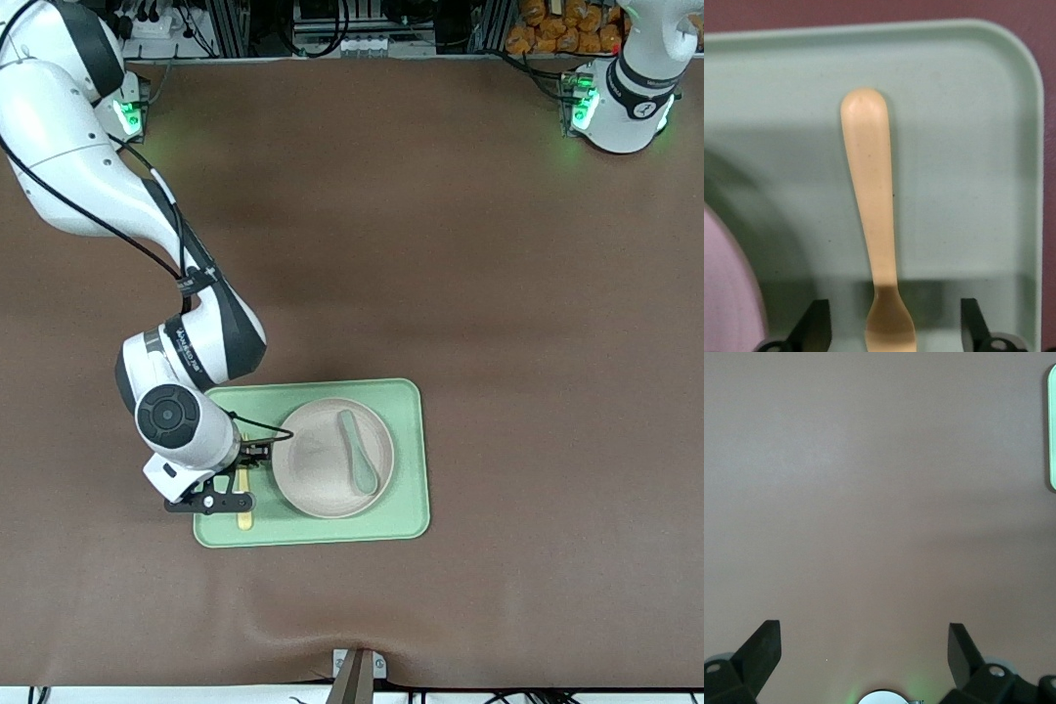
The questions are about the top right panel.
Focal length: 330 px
To line up with the light-green tray located at (983, 157), the gripper must shift right.
The side offset from the fingertips to the pale-yellow fork located at (875, 217) works out to 9 millimetres to the left.
From the hand camera's perspective, the light-green tray located at (983, 157) is offset from the gripper centerline by 77 millimetres up.
In gripper coordinates, the vertical delta from the gripper's pointing axis to the pale-yellow fork located at (875, 217) is 49 millimetres up.
